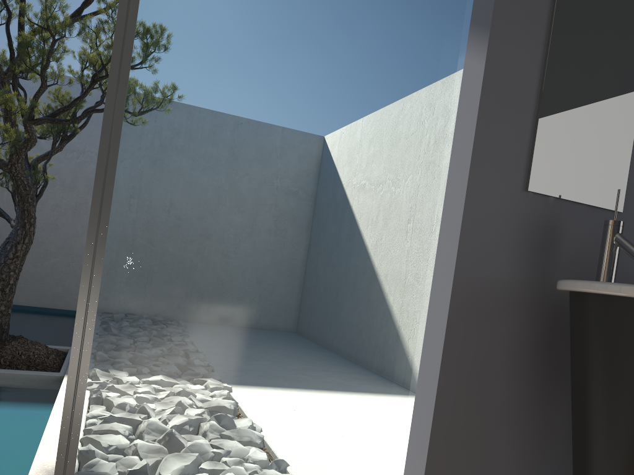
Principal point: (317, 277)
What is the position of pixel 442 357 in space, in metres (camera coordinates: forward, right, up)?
(1.45, 0.33, -0.21)

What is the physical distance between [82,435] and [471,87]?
1.32 m

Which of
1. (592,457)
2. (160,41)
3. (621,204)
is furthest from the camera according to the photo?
(621,204)

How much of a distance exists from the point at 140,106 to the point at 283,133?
0.34 meters

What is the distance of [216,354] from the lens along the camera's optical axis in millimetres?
1355

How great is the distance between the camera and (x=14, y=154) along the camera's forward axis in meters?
3.70

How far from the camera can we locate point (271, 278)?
54.8 inches

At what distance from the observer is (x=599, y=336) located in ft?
3.75

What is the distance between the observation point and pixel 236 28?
1321mm

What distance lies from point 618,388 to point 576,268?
565mm

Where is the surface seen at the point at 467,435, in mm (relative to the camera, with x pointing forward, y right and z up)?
(1491, 410, -430)

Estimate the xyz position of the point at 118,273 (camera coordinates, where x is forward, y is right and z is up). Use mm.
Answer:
(1265, -458, 10)

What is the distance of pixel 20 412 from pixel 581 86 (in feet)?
9.64

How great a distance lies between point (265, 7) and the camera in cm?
134

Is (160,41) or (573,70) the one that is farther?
(573,70)

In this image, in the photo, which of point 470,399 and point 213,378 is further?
point 470,399

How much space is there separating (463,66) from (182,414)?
3.96ft

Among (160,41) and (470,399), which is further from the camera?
(470,399)

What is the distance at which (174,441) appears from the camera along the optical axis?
4.38ft

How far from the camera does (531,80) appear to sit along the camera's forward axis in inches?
58.6

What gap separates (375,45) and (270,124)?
37 cm

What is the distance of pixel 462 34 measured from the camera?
1.54 m

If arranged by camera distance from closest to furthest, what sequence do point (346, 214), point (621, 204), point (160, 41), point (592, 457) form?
point (592, 457)
point (160, 41)
point (346, 214)
point (621, 204)
